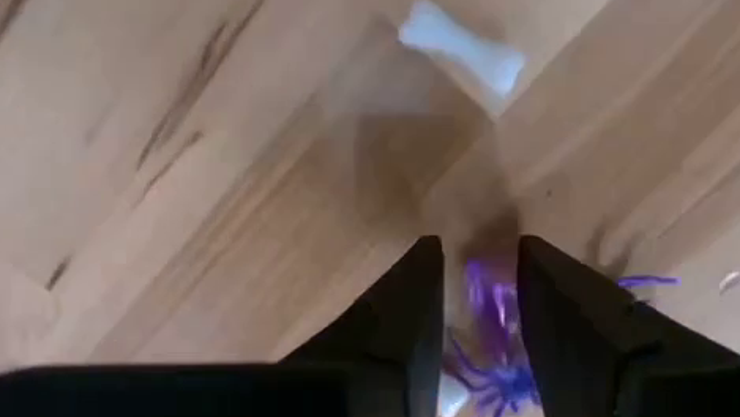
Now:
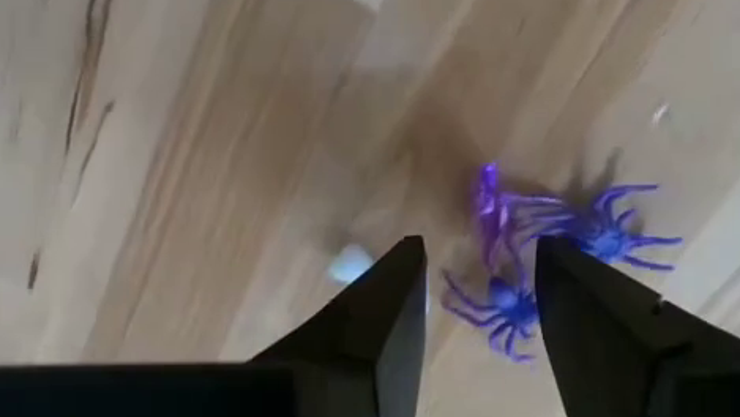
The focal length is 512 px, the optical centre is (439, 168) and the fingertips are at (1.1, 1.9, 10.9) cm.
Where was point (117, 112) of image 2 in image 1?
[202, 144]
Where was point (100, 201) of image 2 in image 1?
[154, 223]
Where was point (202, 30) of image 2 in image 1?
[319, 92]
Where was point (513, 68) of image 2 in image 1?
[604, 205]
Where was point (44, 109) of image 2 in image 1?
[130, 121]
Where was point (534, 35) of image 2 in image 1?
[633, 181]
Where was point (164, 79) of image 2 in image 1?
[263, 126]
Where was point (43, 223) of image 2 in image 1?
[88, 230]
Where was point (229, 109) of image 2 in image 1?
[318, 173]
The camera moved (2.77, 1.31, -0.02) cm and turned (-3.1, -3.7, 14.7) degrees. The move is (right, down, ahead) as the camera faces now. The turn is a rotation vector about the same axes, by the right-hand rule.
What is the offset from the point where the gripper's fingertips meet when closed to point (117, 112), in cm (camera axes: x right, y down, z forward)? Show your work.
Match in image 1: (202, 144)
Lens distortion: small
Without the rotation = (202, 144) rotated by (3.1, 3.7, -14.7) degrees = (239, 173)
Shift in x = 239 - 117 = 122 px
Pixels from centre = 239 - 439 = -200 px
Depth = (focal length * move right - pixels from centre * move ahead) / shift = (512 * 2.77 - (-200) * (-0.02)) / 122 = (1418.24 - 4) / 122 = 1414.24 / 122 = 11.6 cm
Right of the camera = (x - centre x) * depth / focal length = (117 - 439) * 11.6 / 512 = -7.3 cm
Down from the camera = (y - centre y) * depth / focal length = (112 - 168) * 11.6 / 512 = -1.3 cm
From the fingertips = (right, down, depth) - fingertips = (-7.3, -1.3, 11.6) - (1.1, 1.9, 10.9) = (-8.4, -3.2, 0.7) cm
Between the fingers? no
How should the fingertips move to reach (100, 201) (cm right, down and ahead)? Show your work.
Match in image 1: (154, 223)
Lens distortion: small
Without the rotation = (154, 223) rotated by (3.1, 3.7, -14.7) degrees = (216, 258)
Shift in x = 216 - 100 = 116 px
Pixels from centre = 216 - 439 = -223 px
Depth = (focal length * move right - pixels from centre * move ahead) / shift = (512 * 2.77 - (-223) * (-0.02)) / 116 = (1418.24 - 4.46) / 116 = 1413.78 / 116 = 12.2 cm
Right of the camera = (x - centre x) * depth / focal length = (100 - 439) * 12.2 / 512 = -8.1 cm
Down from the camera = (y - centre y) * depth / focal length = (201 - 168) * 12.2 / 512 = 0.8 cm
From the fingertips = (right, down, depth) - fingertips = (-8.1, 0.8, 12.2) - (1.1, 1.9, 10.9) = (-9.2, -1.1, 1.3) cm
Between the fingers? no
